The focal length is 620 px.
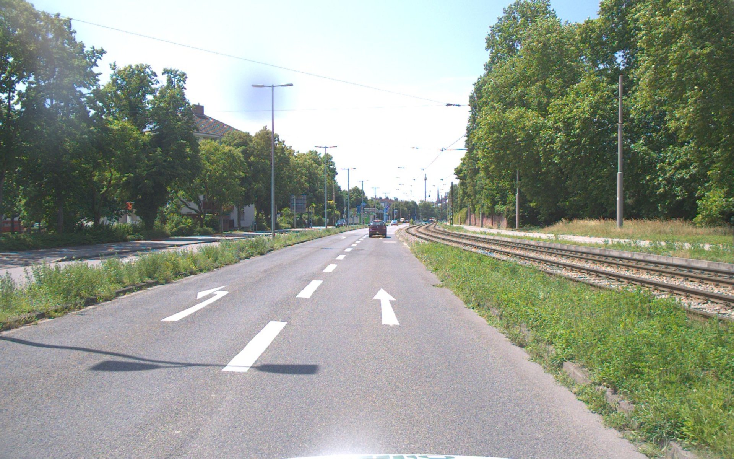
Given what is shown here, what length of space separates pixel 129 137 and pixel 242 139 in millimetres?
39480

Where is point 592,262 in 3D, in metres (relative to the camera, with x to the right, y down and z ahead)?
(7.33, 1.16, 20.65)

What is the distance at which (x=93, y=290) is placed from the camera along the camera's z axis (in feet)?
37.3

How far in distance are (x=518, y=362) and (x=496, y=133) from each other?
53056 mm

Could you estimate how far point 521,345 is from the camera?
792 cm

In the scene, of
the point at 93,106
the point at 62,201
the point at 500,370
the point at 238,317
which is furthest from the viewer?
the point at 93,106

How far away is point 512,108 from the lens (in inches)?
2420

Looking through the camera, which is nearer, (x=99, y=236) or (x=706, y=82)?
(x=706, y=82)

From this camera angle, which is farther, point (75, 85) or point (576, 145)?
point (576, 145)

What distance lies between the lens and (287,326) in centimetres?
905

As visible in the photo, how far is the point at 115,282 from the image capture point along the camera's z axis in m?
12.7

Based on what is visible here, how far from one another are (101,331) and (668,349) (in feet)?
23.1

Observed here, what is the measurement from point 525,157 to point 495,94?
874 centimetres

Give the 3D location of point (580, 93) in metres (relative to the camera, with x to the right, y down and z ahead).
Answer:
(18.10, -10.98, 53.97)

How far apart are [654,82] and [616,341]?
33.3 meters

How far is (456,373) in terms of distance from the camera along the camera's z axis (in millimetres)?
6429

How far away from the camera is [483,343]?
26.3ft

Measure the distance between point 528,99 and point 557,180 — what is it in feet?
26.6

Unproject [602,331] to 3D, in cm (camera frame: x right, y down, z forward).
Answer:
(238, 104, 640)

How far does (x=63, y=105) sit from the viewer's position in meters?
38.0

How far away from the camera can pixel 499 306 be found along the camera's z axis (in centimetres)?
987

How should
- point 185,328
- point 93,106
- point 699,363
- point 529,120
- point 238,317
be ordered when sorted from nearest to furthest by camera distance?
point 699,363
point 185,328
point 238,317
point 93,106
point 529,120

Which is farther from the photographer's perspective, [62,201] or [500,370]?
[62,201]
